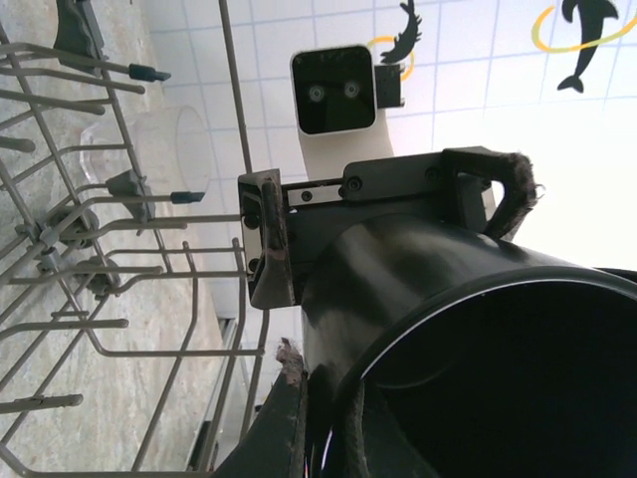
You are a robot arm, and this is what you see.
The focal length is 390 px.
pixel (x=553, y=158) distance from lens: 601 mm.
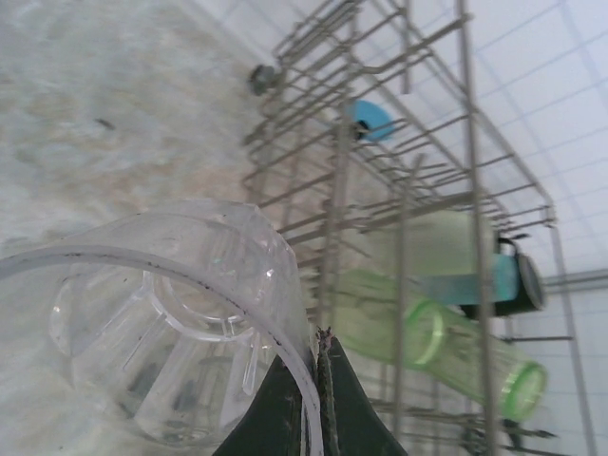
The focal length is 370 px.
pixel (x=501, y=219) distance from lens: 680 mm.
